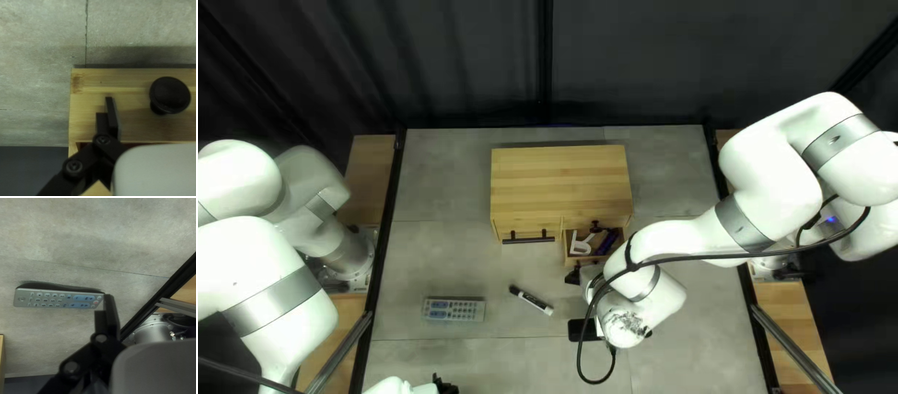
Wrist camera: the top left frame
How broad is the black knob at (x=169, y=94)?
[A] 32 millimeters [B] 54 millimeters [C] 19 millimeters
A

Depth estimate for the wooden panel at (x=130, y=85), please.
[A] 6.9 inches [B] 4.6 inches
A

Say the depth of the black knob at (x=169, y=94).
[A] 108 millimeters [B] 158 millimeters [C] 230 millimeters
B

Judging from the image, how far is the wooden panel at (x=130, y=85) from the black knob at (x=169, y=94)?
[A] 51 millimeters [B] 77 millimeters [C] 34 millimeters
C

